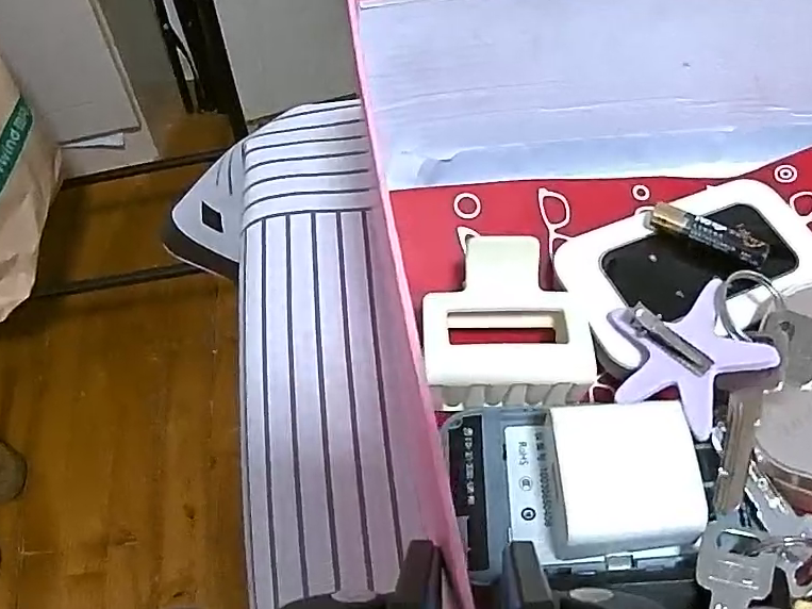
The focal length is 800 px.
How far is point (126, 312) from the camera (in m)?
1.118
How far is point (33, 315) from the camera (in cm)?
112.3
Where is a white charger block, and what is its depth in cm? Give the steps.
Location: (628, 482)
Opposite edges: (620, 404), (634, 551)
Size in pixels = sqrt((634 - 620)**2 + (551 - 404)**2) = 148 px
Physical size ~ 4.3 cm
Depth = focal length * physical size / size in pixels = 800 * 4.3 / 148 = 23.2 cm
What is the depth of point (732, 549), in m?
0.218
